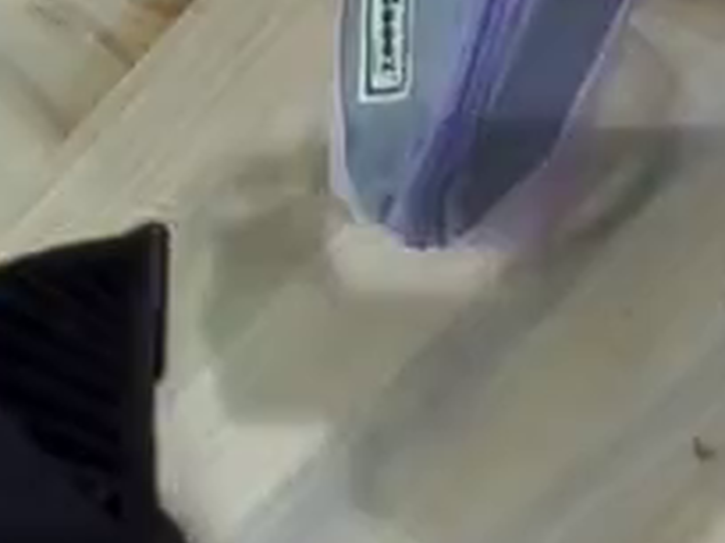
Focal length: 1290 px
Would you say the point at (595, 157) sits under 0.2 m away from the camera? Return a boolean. false
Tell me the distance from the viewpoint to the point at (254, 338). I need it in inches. 17.5
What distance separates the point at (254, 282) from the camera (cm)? 44.4
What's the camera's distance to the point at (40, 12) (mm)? 446
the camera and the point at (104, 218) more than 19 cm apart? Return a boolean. true
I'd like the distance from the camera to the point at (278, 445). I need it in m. 0.446
